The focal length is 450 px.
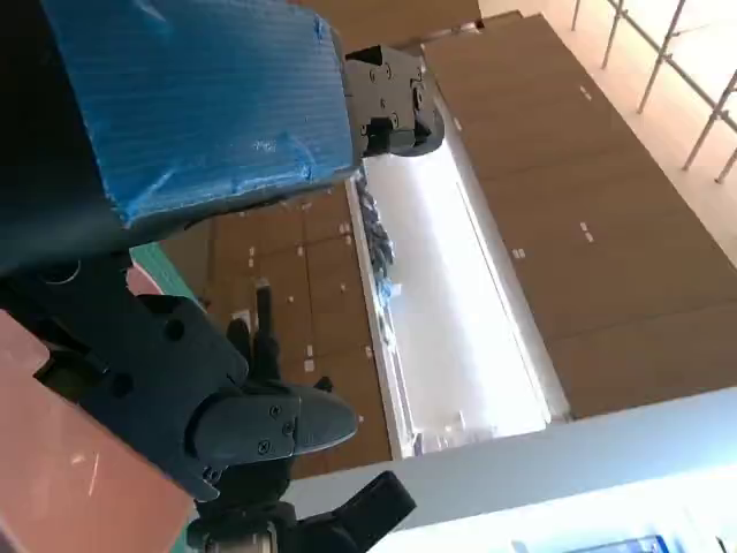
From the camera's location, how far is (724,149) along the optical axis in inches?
100.15

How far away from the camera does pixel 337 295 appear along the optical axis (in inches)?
83.39

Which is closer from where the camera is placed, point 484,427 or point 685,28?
point 484,427

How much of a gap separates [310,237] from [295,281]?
0.870ft

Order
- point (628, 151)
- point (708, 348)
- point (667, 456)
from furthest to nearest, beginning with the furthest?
point (628, 151) → point (708, 348) → point (667, 456)

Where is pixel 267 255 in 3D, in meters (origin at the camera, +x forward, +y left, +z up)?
(2.294, 0.504, 0.122)

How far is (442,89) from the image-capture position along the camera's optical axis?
108.50 inches

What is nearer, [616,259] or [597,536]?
[597,536]

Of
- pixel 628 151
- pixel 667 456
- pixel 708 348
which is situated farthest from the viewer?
pixel 628 151

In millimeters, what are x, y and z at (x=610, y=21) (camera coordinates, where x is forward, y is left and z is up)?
(3393, -1850, 1958)

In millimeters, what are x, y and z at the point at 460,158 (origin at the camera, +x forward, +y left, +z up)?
(2487, -512, 666)

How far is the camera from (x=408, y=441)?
1800mm

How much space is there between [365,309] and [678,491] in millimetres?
1323

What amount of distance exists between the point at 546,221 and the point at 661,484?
4.291ft

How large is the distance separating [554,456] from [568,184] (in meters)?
1.506

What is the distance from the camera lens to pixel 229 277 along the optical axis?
224.6 centimetres

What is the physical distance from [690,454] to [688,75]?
286.1 cm

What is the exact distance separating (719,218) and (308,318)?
2.171 meters

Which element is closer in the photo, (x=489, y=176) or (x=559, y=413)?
(x=559, y=413)

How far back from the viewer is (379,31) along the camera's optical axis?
325.1 centimetres

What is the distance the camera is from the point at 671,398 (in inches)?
58.97

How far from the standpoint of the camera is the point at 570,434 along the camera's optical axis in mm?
1035

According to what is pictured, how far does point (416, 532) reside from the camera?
99.8 centimetres
